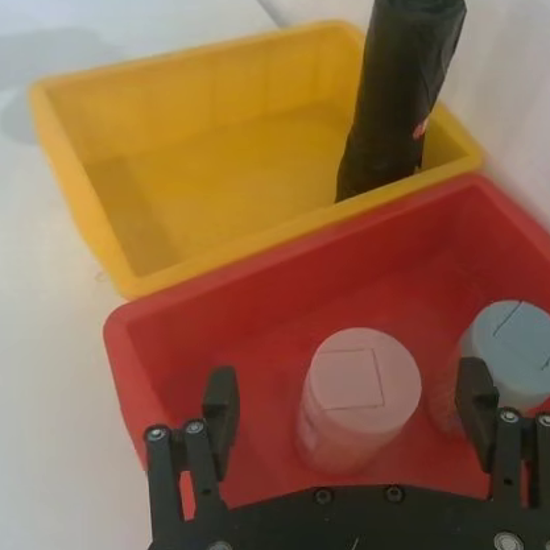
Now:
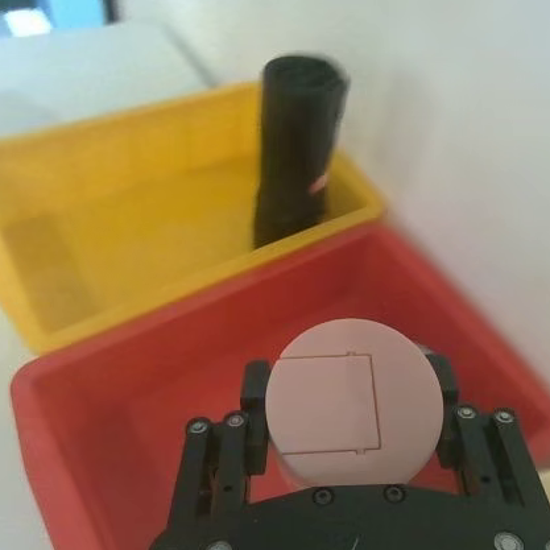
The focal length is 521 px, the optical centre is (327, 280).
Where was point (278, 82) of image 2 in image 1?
[391, 7]
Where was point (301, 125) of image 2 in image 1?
[414, 57]
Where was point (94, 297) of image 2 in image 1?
[172, 244]
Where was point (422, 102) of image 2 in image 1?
[547, 35]
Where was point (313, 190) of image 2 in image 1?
[416, 133]
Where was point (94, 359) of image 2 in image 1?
[186, 306]
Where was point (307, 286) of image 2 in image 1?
[400, 240]
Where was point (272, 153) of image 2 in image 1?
[376, 90]
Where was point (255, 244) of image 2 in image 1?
[340, 194]
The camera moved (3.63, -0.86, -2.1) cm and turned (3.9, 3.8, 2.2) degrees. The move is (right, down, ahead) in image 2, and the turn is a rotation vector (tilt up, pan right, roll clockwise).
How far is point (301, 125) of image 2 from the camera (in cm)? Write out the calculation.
Same point in image 1: (414, 57)
Lens distortion: small
Without the rotation = (414, 57) rotated by (-3.9, -3.8, -2.2) degrees = (369, 97)
Disparity in x = 369 - 301 = 68 px
Pixels from centre = 369 - 327 = 42 px
Depth = (focal length * move right - pixels from centre * move ahead) / disparity = (521 * 3.63 - 42 * (-2.1)) / 68 = (1891.23 - (-88.2)) / 68 = 1979.43 / 68 = 29.1 cm
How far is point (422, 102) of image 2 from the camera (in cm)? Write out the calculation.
Same point in image 1: (547, 35)
Lens distortion: small
Without the rotation = (547, 35) rotated by (-3.9, -3.8, -2.2) degrees = (493, 75)
Disparity in x = 493 - 422 = 71 px
Pixels from centre = 493 - 327 = 166 px
Depth = (focal length * move right - pixels from centre * move ahead) / disparity = (521 * 3.63 - 166 * (-2.1)) / 71 = (1891.23 - (-348.6)) / 71 = 2239.83 / 71 = 31.5 cm
